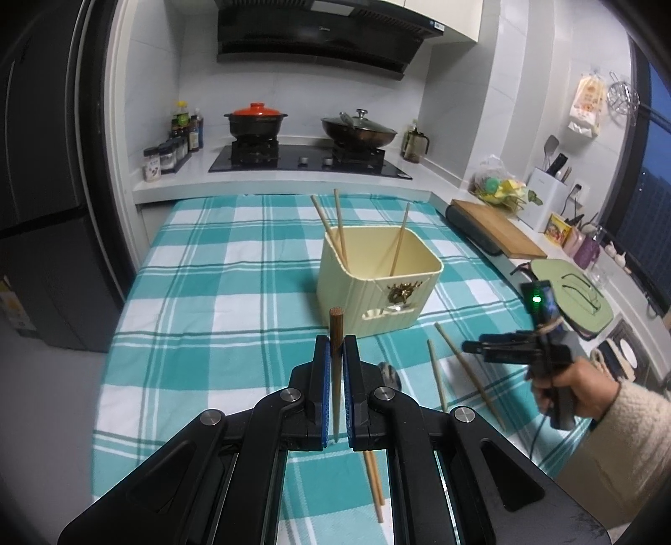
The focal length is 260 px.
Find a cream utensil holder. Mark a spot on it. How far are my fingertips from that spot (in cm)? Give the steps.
Where the fingertips would meet: at (332, 345), depth ≈ 13.1 cm
Cream utensil holder: at (376, 301), depth ≈ 34.5 cm
Ahead = object depth - fingertip depth = 34.5 - 13.1 = 21.4 cm
Right of the fingertips ≈ 5.9 cm
Down from the fingertips ≈ -0.3 cm
Distance = √(ahead² + right² + down²) = √(21.4² + 5.9² + (-0.3)²) = 22.2 cm
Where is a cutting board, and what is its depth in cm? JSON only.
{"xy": [516, 245], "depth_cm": 59.7}
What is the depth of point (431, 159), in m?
1.17
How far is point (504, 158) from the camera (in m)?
0.90
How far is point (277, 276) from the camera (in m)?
0.48
